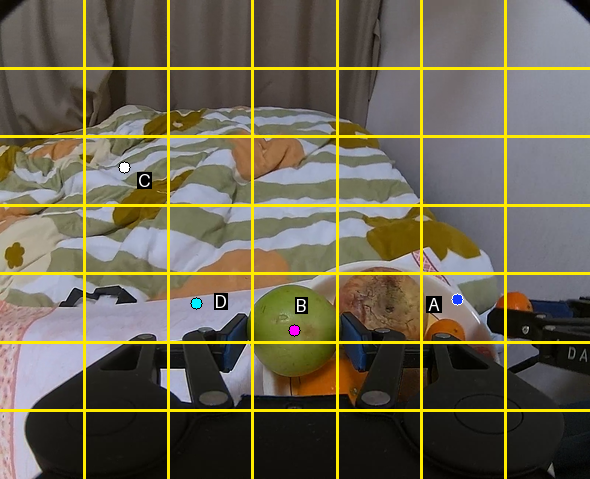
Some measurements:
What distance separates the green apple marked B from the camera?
Approx. 0.125 m
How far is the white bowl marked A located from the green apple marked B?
Approx. 0.183 m
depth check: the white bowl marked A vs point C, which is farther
Point C
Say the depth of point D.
Approx. 0.258 m
